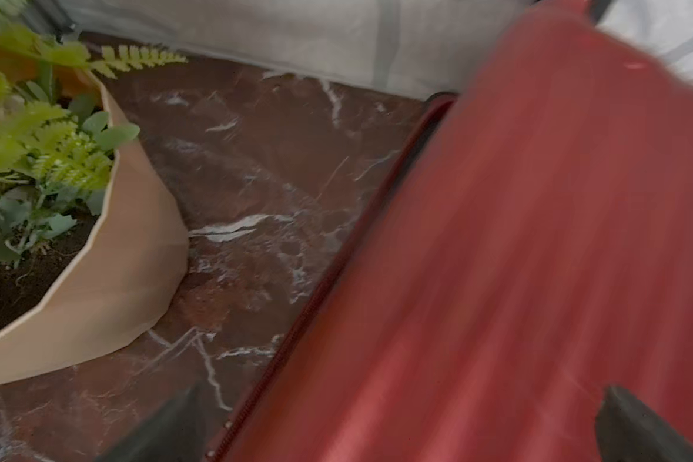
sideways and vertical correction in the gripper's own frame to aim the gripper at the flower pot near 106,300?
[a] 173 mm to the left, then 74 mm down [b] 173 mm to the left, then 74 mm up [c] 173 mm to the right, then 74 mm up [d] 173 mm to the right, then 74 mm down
a
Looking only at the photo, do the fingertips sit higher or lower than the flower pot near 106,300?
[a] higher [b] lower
b
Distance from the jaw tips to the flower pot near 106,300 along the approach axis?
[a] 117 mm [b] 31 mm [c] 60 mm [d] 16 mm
a
